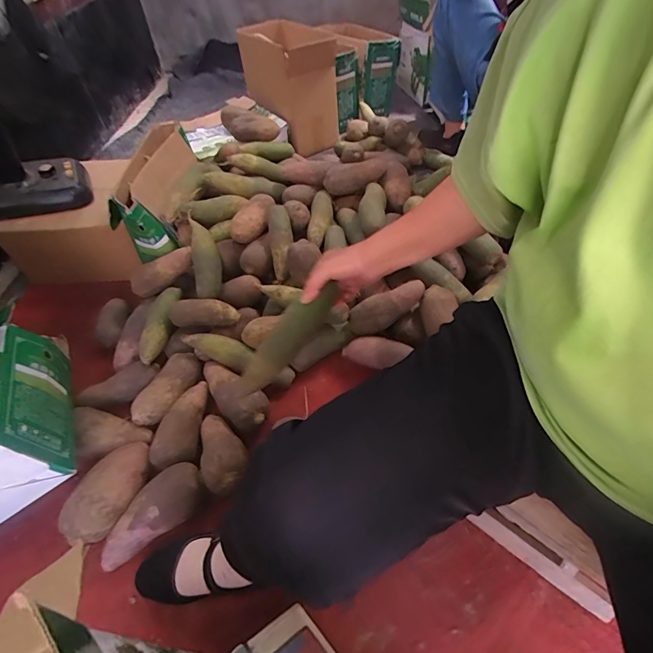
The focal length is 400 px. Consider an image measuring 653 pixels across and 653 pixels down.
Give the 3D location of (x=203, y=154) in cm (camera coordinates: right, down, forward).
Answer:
(-40.0, -55.9, 128.7)

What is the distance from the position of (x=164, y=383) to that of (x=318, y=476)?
1.908 ft

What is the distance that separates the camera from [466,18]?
1.048 metres

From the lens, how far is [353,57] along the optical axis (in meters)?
1.426

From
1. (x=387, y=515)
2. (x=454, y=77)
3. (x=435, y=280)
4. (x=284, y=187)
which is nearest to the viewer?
(x=387, y=515)

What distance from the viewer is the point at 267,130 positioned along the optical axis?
1330 millimetres

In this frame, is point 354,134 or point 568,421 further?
point 354,134

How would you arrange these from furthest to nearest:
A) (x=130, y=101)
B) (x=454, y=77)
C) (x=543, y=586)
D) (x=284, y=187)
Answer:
(x=130, y=101) > (x=454, y=77) > (x=284, y=187) > (x=543, y=586)

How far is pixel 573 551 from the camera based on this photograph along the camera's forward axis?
0.418 metres

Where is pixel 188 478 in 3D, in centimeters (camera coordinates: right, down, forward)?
(-21.7, 23.7, 62.0)

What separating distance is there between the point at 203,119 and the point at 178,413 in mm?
1176

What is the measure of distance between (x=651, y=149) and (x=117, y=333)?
974 millimetres

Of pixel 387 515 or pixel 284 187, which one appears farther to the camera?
pixel 284 187

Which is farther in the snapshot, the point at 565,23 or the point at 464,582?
the point at 464,582

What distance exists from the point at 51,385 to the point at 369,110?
1472 mm

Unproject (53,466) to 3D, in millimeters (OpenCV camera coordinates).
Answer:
(-412, 211, 597)

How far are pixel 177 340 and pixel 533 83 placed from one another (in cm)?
75.8

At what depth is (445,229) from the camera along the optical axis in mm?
476

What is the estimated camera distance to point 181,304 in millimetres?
834

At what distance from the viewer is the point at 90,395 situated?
2.540 ft

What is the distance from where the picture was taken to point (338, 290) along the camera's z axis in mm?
569

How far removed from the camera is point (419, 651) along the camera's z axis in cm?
51.7

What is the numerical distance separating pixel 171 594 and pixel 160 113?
2.109m
